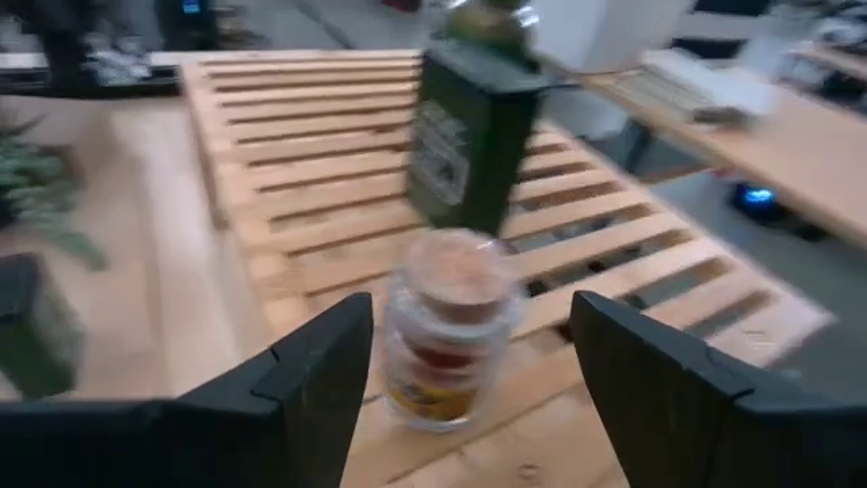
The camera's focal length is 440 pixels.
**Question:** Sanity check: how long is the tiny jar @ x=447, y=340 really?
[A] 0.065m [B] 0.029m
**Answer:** A

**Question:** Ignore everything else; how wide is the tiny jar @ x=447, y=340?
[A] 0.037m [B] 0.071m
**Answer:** A

